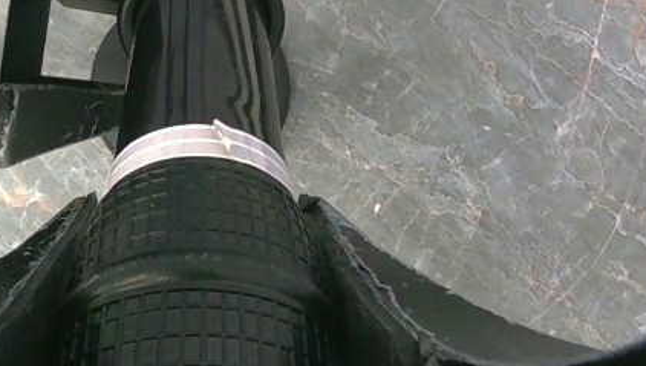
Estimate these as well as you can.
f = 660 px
Input: Find how much deeper pixel column 535, row 46 is than pixel column 133, row 163 in this image. Round it.
Output: Roughly 26 cm.
Input: Find how much deeper pixel column 400, row 109 is than pixel column 196, row 250 in this image. Round it.
Output: Roughly 28 cm.
Input: From the camera, how far is pixel column 496, row 130? Round it.
Output: Roughly 39 cm.
Input: How far away from the viewer does pixel column 472, row 55 sit? Round it.
Output: Roughly 38 cm.
Input: What depth does the camera see pixel column 441, row 184 at? Round it.
Output: Roughly 39 cm.
